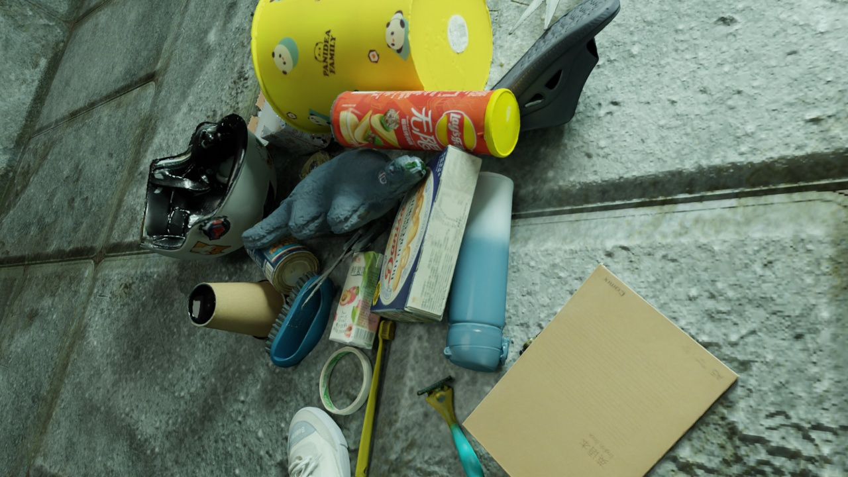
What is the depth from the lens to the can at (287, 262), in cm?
91.7
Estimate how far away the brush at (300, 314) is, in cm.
84.9
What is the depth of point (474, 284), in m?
0.64
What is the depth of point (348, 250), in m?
0.79
